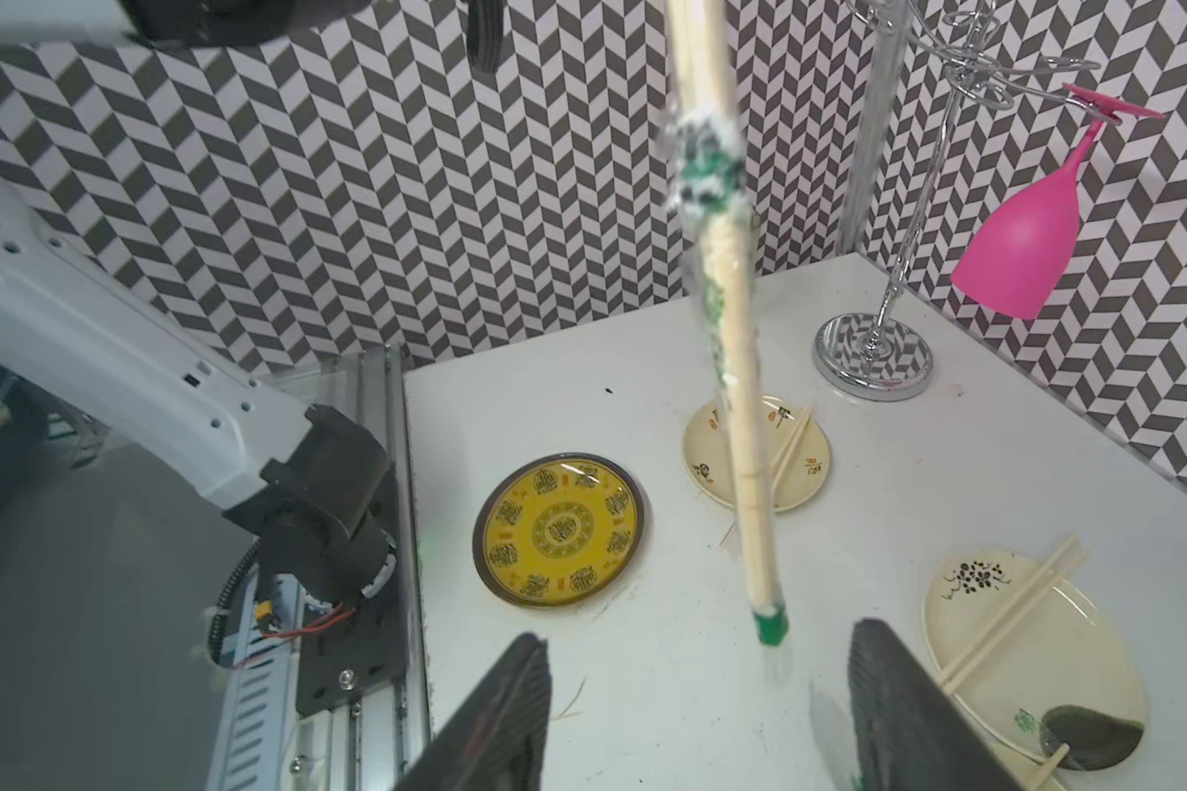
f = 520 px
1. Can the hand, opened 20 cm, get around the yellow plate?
yes
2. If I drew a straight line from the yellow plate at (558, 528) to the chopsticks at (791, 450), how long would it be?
Somewhere around 25 cm.
